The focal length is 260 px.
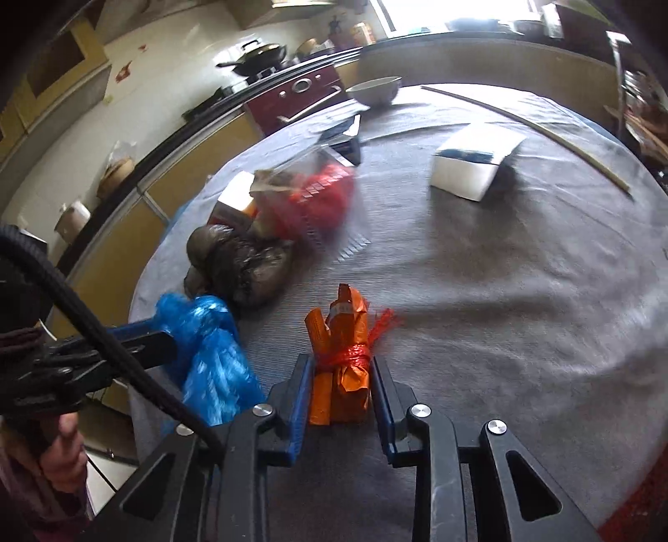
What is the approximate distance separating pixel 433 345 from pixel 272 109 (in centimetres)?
92.7

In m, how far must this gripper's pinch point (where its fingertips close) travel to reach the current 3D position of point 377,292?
0.061

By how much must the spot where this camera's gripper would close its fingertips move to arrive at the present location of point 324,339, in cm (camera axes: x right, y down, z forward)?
(-0.8, -1.3, 0.2)

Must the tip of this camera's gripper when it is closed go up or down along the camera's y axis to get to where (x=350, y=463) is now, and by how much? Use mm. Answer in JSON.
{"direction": "down", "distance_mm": 53}

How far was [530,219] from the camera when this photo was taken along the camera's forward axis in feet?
0.502

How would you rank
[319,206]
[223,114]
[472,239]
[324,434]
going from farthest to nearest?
[223,114], [319,206], [472,239], [324,434]

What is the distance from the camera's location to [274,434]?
71 millimetres

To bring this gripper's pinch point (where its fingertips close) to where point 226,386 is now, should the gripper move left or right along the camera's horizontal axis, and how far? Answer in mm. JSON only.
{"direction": "left", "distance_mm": 56}

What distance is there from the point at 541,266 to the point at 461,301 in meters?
0.066

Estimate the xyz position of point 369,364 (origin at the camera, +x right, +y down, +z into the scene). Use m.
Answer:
(0.015, 0.035, 0.122)

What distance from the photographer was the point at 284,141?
0.503m

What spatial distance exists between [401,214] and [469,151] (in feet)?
0.272

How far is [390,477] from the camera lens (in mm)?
102

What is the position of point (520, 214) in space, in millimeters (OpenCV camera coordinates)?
(144, -63, 159)

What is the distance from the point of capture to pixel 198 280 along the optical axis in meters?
0.219

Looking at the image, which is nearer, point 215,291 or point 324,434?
point 324,434

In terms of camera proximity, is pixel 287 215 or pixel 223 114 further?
pixel 223 114

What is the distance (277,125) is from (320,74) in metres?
0.380

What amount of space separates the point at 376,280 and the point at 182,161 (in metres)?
0.681

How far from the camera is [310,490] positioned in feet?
0.360

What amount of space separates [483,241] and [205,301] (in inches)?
7.51

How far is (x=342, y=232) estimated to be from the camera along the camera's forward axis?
22.1 centimetres

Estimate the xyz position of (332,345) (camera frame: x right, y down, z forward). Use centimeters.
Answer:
(-0.3, 2.6, 13.0)

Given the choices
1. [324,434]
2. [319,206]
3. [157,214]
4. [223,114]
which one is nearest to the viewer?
[324,434]

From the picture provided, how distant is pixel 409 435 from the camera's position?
7.2cm

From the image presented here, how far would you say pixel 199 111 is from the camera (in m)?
0.712

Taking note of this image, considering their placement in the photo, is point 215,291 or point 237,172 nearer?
point 215,291
